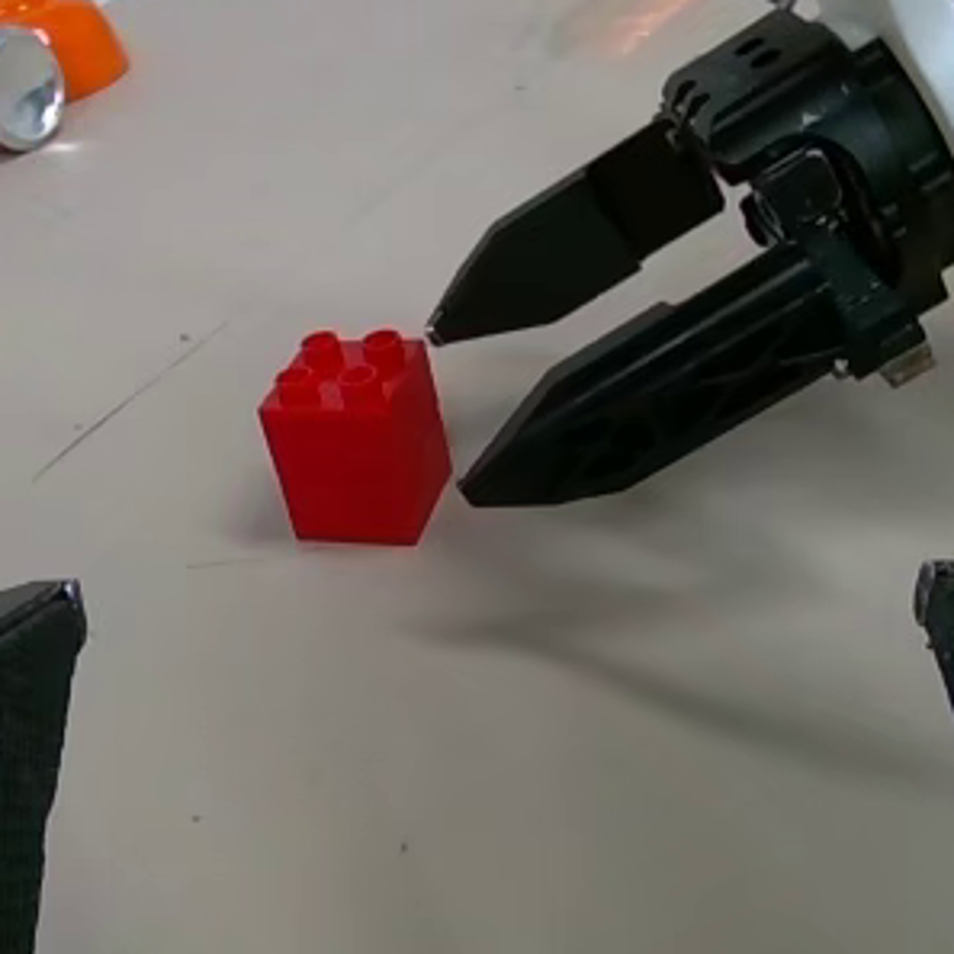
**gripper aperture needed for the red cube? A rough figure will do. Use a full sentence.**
The real width of the red cube is roughly 4 cm.

